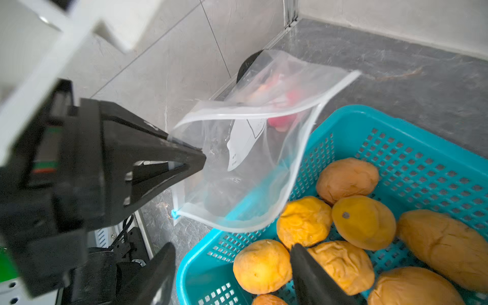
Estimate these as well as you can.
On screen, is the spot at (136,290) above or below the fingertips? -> In the picture, the spot at (136,290) is below the fingertips.
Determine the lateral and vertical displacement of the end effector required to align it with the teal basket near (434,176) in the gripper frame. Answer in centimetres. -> Go 23.9 centimetres to the right and 2.7 centimetres down.
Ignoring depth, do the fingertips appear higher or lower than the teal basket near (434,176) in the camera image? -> In the camera image, the fingertips appear lower than the teal basket near (434,176).
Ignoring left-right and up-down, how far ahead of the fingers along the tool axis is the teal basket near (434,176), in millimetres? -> Approx. 111 millimetres.
